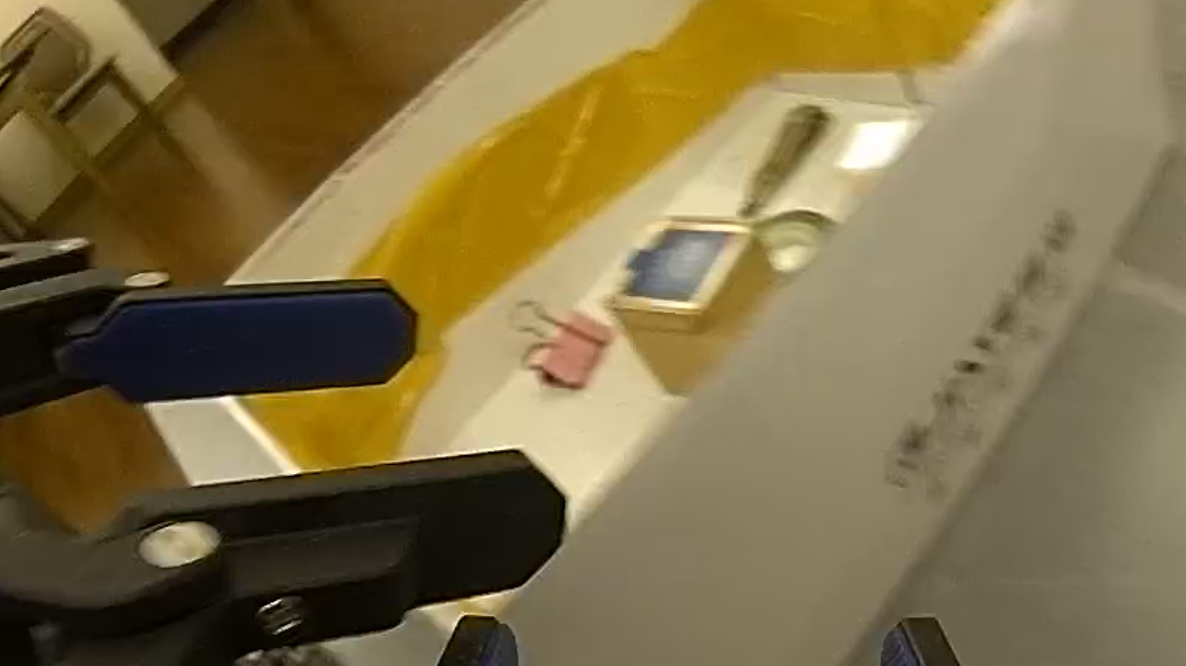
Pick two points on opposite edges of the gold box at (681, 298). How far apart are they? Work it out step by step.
Physical size ≈ 6.0 cm
Opposite edges: (640, 355), (738, 222)
Size in the image = √((738 - 640)² + (355 - 222)²) = 165 px
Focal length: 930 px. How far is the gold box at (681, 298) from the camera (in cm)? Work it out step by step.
Distance = focal length · physical size / size in the image = 930 · 6.0 / 165 = 33.8 cm
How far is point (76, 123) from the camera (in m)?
3.63
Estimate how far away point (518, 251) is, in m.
0.40
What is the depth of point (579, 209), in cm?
41.9
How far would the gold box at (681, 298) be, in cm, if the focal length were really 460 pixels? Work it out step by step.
Distance = focal length · physical size / size in the image = 460 · 6.0 / 165 = 16.7 cm
